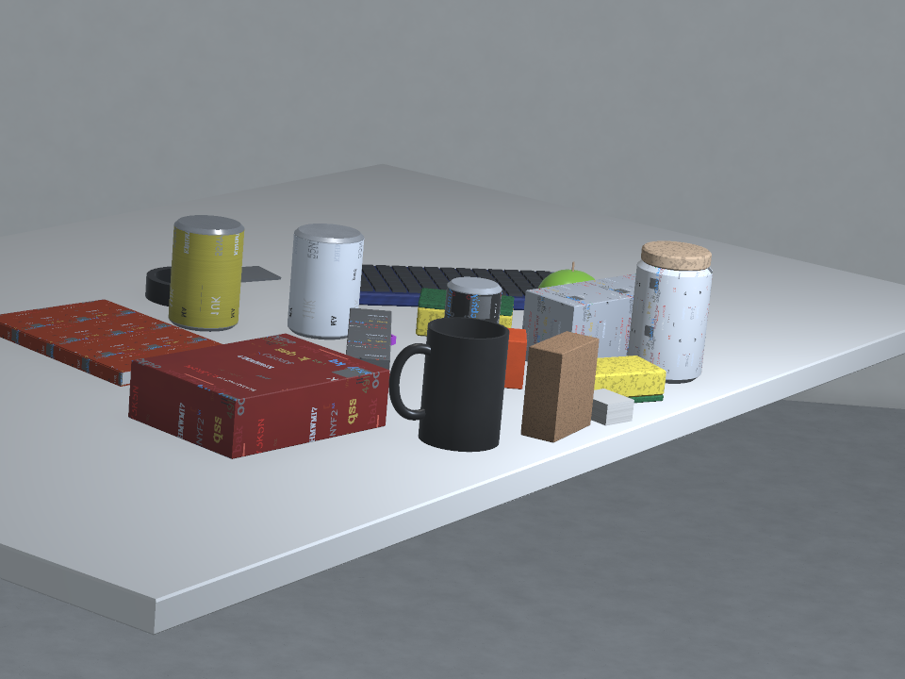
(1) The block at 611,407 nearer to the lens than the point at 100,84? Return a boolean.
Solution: true
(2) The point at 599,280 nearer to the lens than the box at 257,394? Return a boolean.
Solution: false
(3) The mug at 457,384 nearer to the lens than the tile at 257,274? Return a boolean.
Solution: true
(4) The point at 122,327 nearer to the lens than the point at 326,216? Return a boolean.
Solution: true
